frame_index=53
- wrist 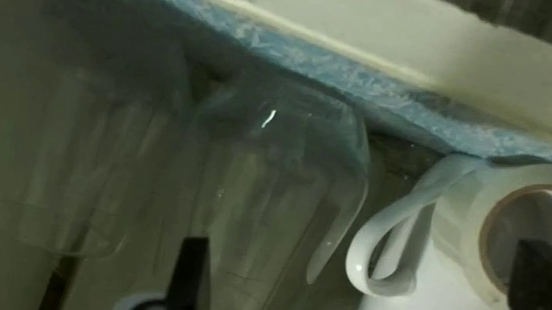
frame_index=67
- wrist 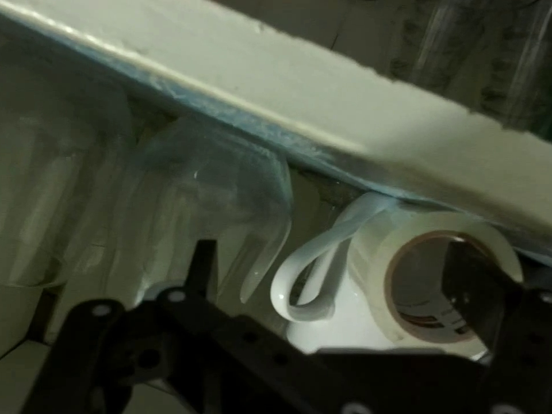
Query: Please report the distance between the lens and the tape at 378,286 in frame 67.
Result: 167 mm
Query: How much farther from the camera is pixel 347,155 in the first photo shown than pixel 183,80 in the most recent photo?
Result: 133 mm
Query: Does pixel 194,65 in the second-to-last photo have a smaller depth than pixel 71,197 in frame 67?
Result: no
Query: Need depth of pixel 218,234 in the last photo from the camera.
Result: 197 mm
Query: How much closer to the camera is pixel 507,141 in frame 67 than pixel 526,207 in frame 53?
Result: 103 mm
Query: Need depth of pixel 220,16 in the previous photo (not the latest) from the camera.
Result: 181 mm
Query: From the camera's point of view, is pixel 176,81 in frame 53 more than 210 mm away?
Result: yes
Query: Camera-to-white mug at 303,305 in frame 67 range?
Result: 222 mm
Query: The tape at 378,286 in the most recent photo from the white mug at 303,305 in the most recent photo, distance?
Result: 64 mm
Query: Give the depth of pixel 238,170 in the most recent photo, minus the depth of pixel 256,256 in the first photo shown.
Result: -42 mm
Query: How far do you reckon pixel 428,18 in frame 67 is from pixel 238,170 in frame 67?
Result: 278 mm
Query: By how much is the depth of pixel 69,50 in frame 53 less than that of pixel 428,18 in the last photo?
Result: 127 mm
